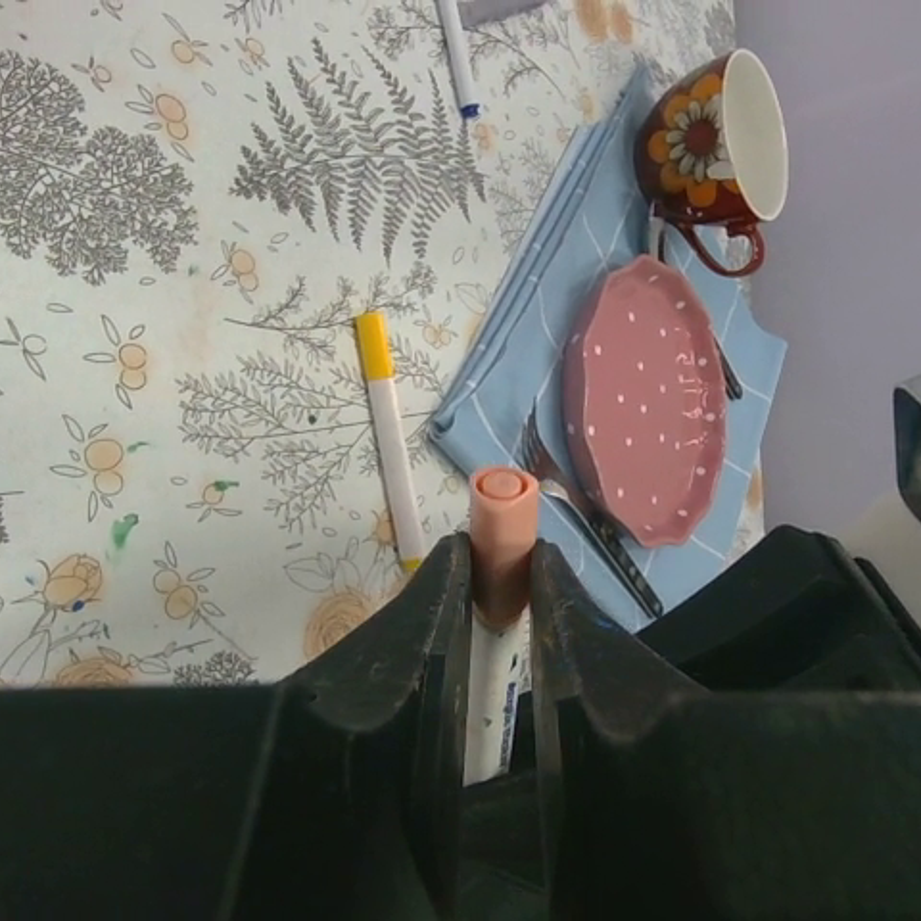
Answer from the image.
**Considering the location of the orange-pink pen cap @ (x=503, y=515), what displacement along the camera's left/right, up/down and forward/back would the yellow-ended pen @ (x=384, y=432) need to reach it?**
Right: 2.2in, down: 1.0in and back: 8.6in.

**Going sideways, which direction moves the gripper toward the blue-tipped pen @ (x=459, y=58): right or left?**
Left.

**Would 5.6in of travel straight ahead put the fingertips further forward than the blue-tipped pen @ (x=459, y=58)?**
No.

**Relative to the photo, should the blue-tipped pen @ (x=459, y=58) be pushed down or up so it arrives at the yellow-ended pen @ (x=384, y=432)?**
Down.

